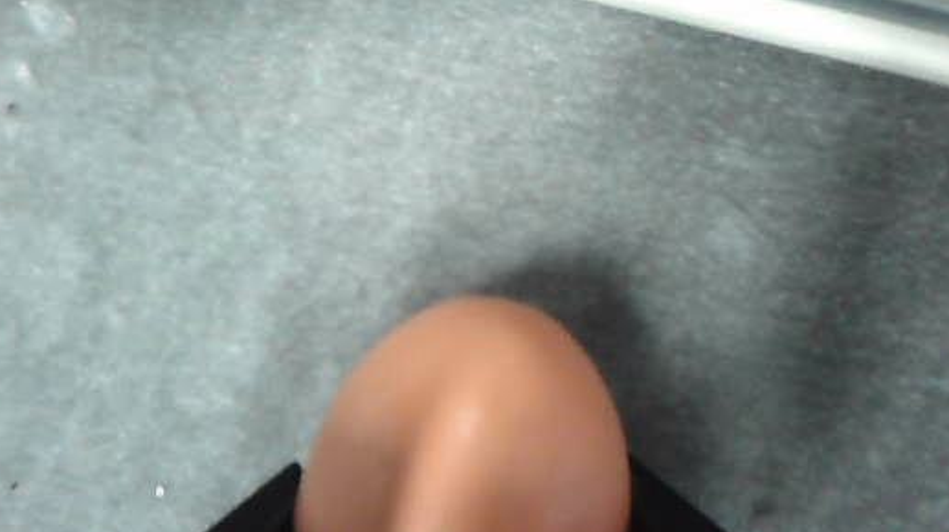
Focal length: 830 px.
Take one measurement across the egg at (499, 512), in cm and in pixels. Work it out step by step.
Physical span ≈ 3.8 cm
Edge pixels: (296, 512), (628, 512)
Apparent span = 628 - 296 = 332 px
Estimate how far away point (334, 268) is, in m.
0.137
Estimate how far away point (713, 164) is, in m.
0.129
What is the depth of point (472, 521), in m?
0.084
